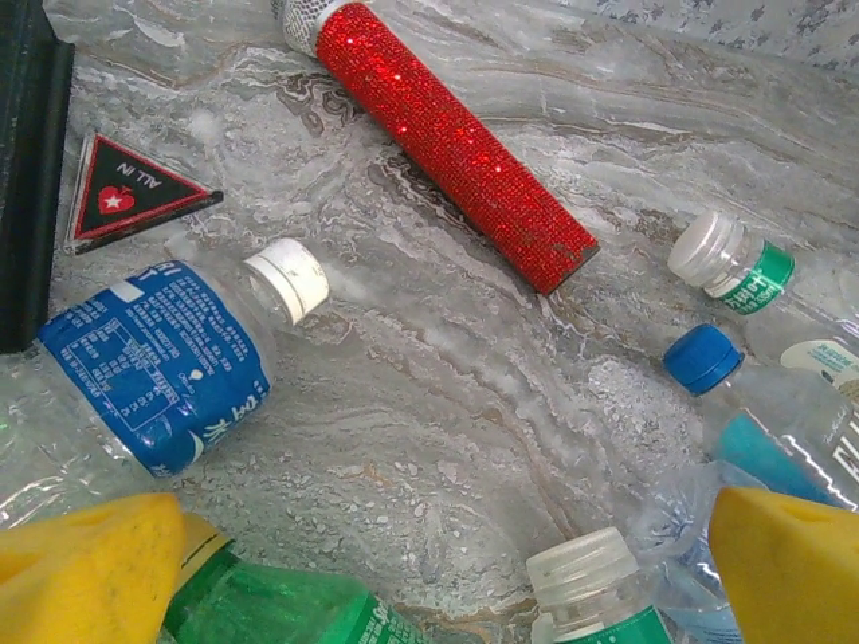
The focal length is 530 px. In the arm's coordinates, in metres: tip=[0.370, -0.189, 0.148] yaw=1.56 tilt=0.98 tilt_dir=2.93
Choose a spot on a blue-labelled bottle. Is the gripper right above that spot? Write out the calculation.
Blue-labelled bottle: pixel (149, 362)
Where the gripper would land: (346, 568)
Offset right in the image: about -0.072 m
Offset up in the image: about 0.049 m
Image right, in the arm's axes = (cos(yaw), sin(yaw)) = (cos(1.56), sin(1.56)) = (0.011, 1.000)
Image up, in the arm's axes = (-sin(yaw), cos(yaw)) = (-1.000, 0.011)
Move = offset right * image right + offset up * image up = -0.072 * (0.011, 1.000) + 0.049 * (-1.000, 0.011) = (-0.050, -0.071) m
Target = tip + move = (0.370, -0.189) + (-0.050, -0.071) = (0.320, -0.260) m
Length of the move = sqrt((-0.050)^2 + (-0.071)^2) = 0.087 m
Lined up (within 0.02 m)? 0.087 >= 0.02, so no
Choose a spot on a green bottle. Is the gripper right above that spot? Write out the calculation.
Green bottle: pixel (270, 604)
Where the gripper would land: (346, 568)
Offset right in the image: about -0.027 m
Offset up in the image: about -0.013 m
Image right, in the arm's axes = (cos(yaw), sin(yaw)) = (cos(1.56), sin(1.56)) = (0.011, 1.000)
Image up, in the arm's axes = (-sin(yaw), cos(yaw)) = (-1.000, 0.011)
Move = offset right * image right + offset up * image up = -0.027 * (0.011, 1.000) + (-0.013) * (-1.000, 0.011) = (0.013, -0.027) m
Target = tip + move = (0.370, -0.189) + (0.013, -0.027) = (0.383, -0.216) m
Length of the move = sqrt(0.013^2 + (-0.027)^2) = 0.030 m
Lined up (within 0.02 m)? 0.030 >= 0.02, so no
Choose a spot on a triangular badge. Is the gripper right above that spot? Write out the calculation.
Triangular badge: pixel (128, 196)
Where the gripper would land: (346, 568)
Offset right in the image: about -0.114 m
Offset up in the image: about 0.149 m
Image right, in the arm's axes = (cos(yaw), sin(yaw)) = (cos(1.56), sin(1.56)) = (0.011, 1.000)
Image up, in the arm's axes = (-sin(yaw), cos(yaw)) = (-1.000, 0.011)
Move = offset right * image right + offset up * image up = -0.114 * (0.011, 1.000) + 0.149 * (-1.000, 0.011) = (-0.150, -0.112) m
Target = tip + move = (0.370, -0.189) + (-0.150, -0.112) = (0.220, -0.301) m
Length of the move = sqrt((-0.150)^2 + (-0.112)^2) = 0.187 m
Lined up (within 0.02 m)? 0.187 >= 0.02, so no
